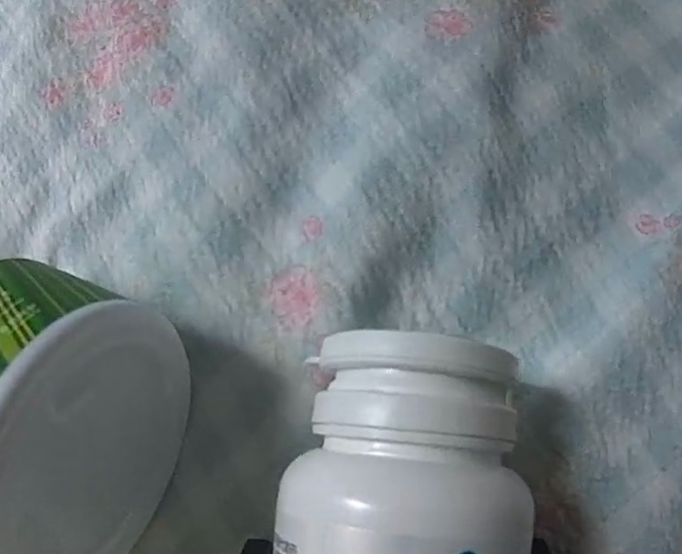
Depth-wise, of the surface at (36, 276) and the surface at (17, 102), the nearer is the surface at (36, 276).
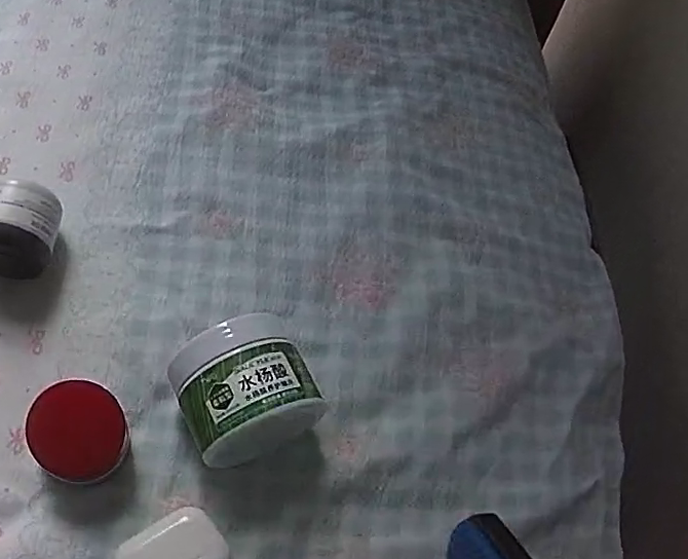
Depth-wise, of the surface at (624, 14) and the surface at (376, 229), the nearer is the surface at (376, 229).
